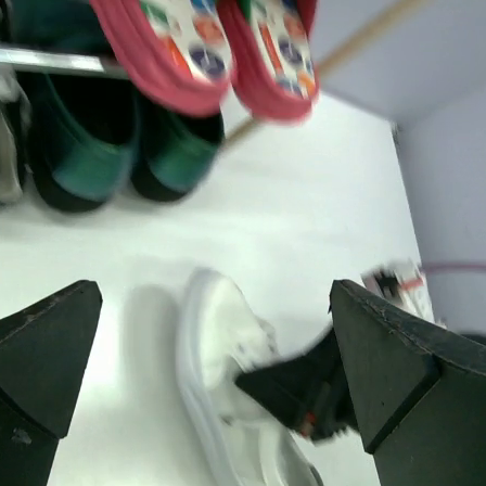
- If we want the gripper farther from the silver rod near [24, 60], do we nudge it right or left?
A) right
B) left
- A
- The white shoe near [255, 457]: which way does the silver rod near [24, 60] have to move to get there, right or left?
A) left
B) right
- B
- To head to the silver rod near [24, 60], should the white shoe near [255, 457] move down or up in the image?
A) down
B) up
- B
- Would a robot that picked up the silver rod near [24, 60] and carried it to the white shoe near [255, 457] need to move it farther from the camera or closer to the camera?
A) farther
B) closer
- A
